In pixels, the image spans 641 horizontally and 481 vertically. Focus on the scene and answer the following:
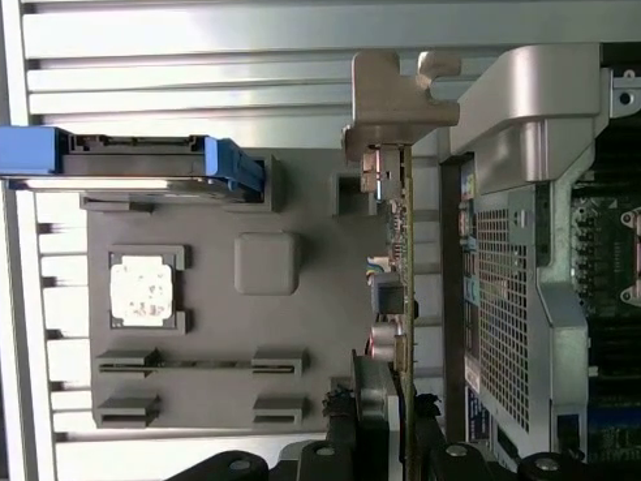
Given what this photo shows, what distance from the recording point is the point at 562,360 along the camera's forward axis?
8.31 inches

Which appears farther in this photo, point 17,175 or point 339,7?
point 339,7

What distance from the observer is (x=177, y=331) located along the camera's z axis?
37.3 centimetres

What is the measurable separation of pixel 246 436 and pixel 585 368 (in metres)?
0.27

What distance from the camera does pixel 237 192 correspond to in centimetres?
28.7

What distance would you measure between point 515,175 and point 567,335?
0.08 m

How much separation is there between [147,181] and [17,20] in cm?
25.4

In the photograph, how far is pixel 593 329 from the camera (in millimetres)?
355

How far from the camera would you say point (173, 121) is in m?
0.39

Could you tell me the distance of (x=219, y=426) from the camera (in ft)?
1.26

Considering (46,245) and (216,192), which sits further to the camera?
(46,245)

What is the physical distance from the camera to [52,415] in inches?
15.71

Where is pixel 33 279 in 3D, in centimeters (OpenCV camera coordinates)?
(-21.5, 3.0, 39.4)

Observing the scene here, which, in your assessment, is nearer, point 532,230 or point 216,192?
point 532,230

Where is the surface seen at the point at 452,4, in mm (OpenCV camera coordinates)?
(97, -173, 376)

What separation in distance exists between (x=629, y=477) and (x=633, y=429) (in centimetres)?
3.8

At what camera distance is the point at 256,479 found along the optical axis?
9.2 centimetres
